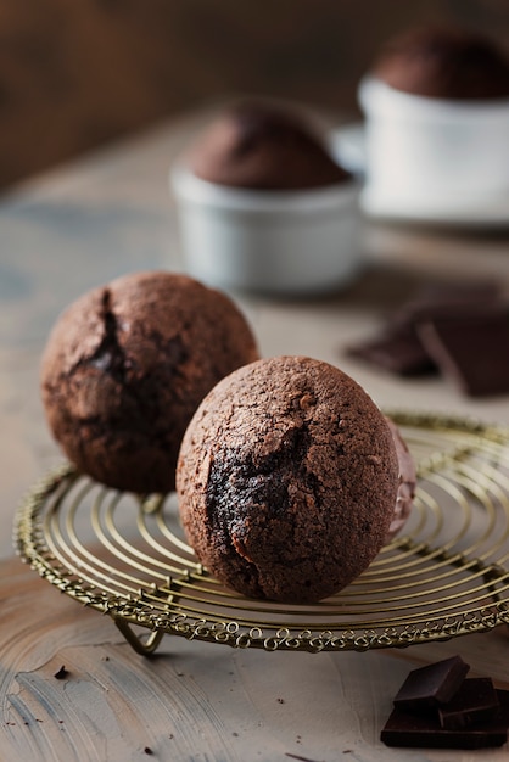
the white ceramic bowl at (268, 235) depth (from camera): 0.80 m.
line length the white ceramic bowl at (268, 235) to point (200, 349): 0.24 m.
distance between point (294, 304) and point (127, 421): 0.26 m.
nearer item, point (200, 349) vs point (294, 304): Point (200, 349).
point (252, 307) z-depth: 0.80 m.
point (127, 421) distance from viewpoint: 0.57 m.
